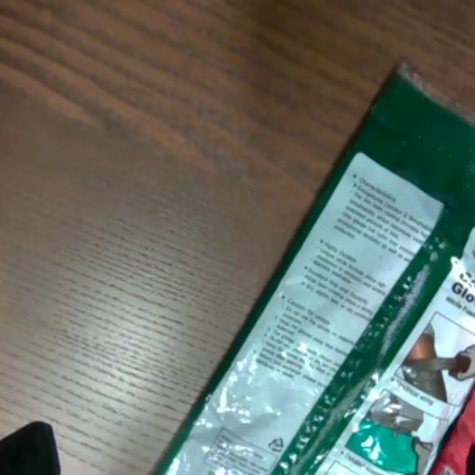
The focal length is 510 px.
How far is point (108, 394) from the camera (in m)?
0.275
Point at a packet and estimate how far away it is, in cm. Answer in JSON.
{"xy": [446, 225], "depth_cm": 25.1}
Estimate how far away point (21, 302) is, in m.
0.262
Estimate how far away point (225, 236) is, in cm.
25.8
